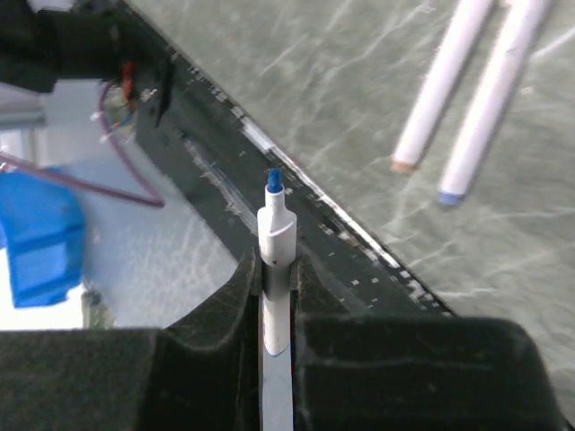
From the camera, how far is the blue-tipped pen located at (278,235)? 0.118m
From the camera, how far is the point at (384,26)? 0.195m
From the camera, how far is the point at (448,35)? 0.167m
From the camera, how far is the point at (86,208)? 0.623m
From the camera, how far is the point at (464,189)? 0.180m
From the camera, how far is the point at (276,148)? 0.275m
